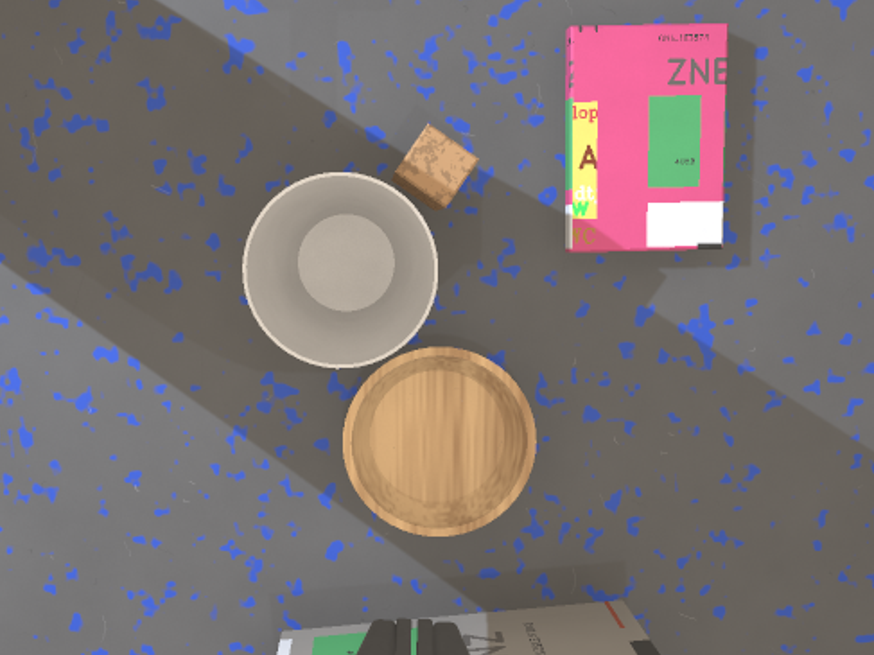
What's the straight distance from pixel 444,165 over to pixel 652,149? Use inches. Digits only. 3.5
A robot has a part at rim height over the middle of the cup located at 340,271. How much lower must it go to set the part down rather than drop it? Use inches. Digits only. 2.9
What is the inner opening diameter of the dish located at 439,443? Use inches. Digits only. 2.5
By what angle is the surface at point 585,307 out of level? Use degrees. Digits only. 0
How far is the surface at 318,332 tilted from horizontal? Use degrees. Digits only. 82
